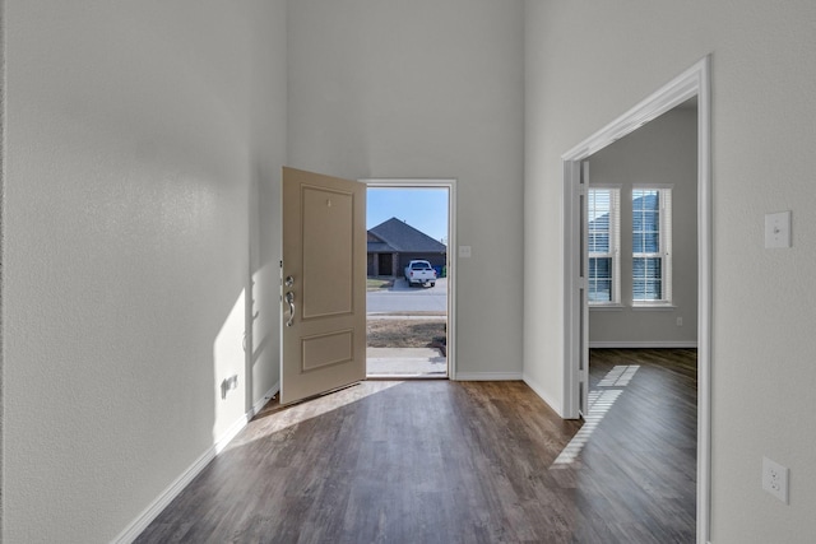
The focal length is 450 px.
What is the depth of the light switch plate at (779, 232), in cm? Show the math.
Edge pixels: (778, 212), (778, 248)
Physical size ~ 12.5 cm
Size in the image = 248 - 212 = 36 px
Distance from the camera = focal length * physical size / size in the image = 450 * 12.5 / 36 = 156.2 cm
